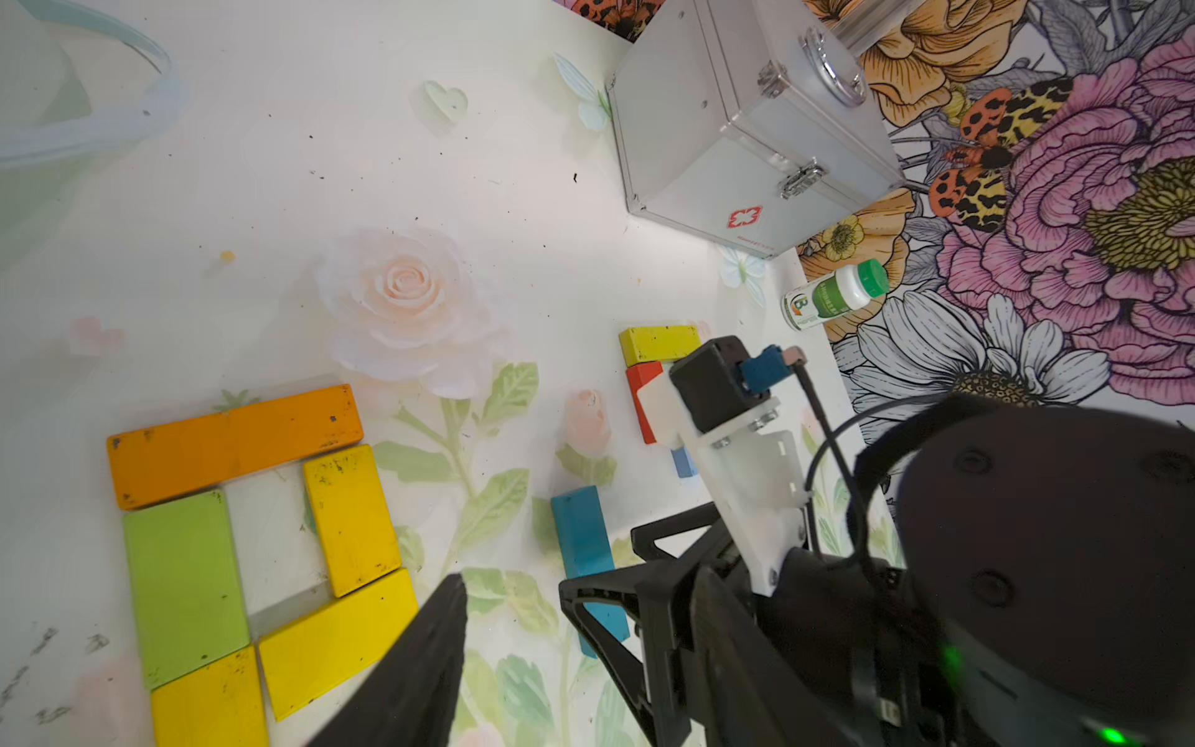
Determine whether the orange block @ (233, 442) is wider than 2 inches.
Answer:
No.
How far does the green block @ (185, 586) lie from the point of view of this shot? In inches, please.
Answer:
About 6 inches.
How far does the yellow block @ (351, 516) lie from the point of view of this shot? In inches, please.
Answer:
About 8 inches.
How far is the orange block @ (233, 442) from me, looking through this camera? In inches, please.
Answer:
About 7 inches.
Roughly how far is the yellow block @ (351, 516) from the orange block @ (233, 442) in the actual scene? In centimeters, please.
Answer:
About 6 centimeters.
